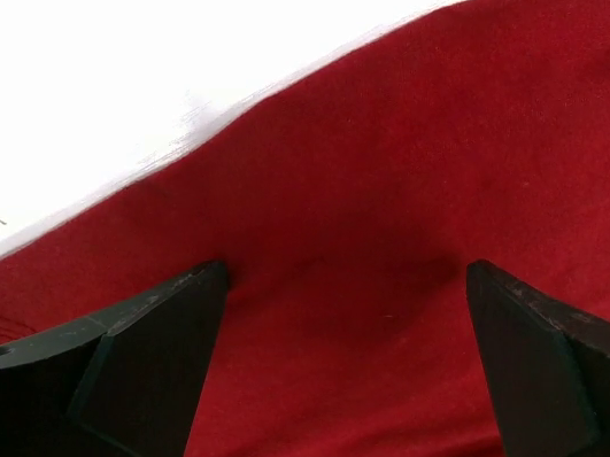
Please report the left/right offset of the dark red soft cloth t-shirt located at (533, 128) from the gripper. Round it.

right by 6cm

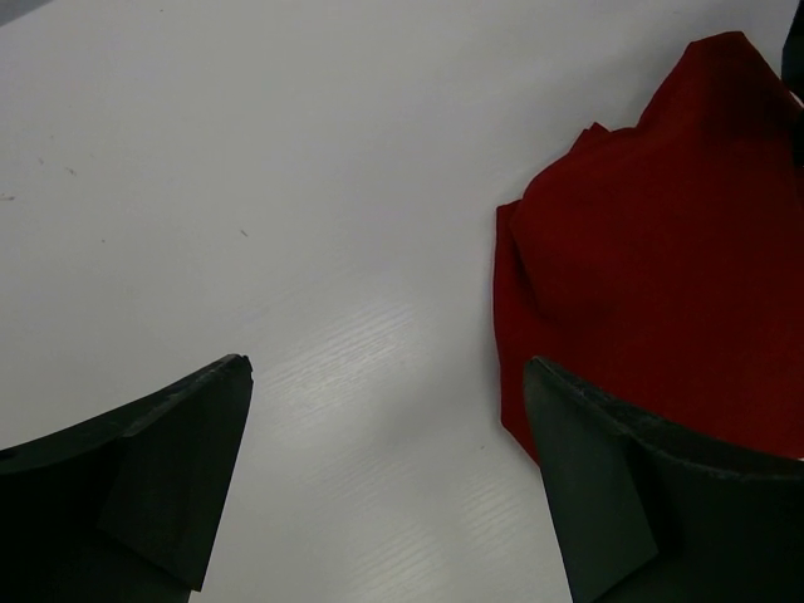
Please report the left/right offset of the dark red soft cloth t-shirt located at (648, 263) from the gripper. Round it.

right by 16cm

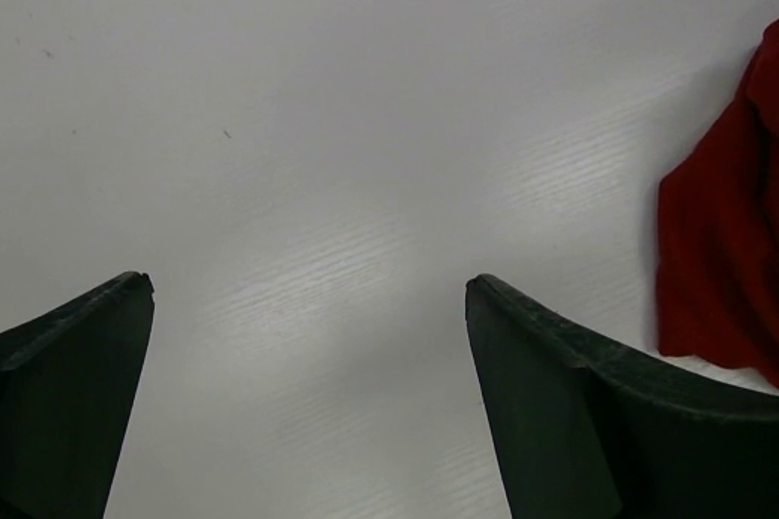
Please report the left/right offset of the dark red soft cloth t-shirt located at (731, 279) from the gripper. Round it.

right by 22cm

